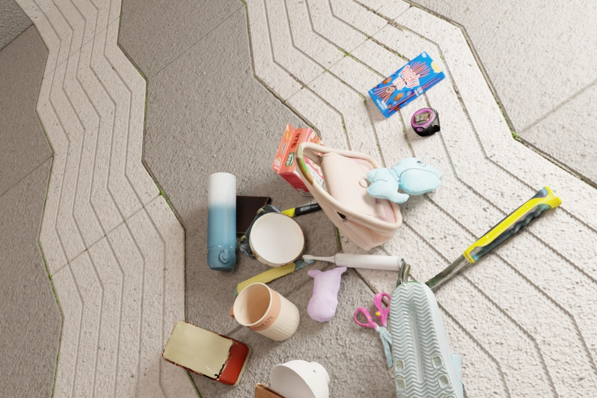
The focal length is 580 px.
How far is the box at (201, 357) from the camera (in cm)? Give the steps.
Edges: (168, 339), (244, 367)
Physical size across the view ≈ 16.0 cm
Size in pixels = √((244 - 168)² + (367 - 339)²) = 81 px
Distance = focal length × physical size / size in pixels = 580 × 16.0 / 81 = 114.6 cm
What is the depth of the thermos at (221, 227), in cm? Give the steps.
Edges: (222, 172), (221, 270)
Physical size across the view ≈ 21.9 cm
Size in pixels = √((222 - 221)² + (270 - 172)²) = 98 px
Distance = focal length × physical size / size in pixels = 580 × 21.9 / 98 = 129.6 cm
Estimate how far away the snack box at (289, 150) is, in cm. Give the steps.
Edges: (303, 128), (303, 196)
Physical size across the view ≈ 14.5 cm
Size in pixels = 196 - 128 = 68 px
Distance = focal length × physical size / size in pixels = 580 × 14.5 / 68 = 123.7 cm
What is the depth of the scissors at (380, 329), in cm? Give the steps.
Edges: (385, 292), (388, 367)
Physical size across the view ≈ 13.1 cm
Size in pixels = √((388 - 385)² + (367 - 292)²) = 75 px
Distance = focal length × physical size / size in pixels = 580 × 13.1 / 75 = 101.3 cm
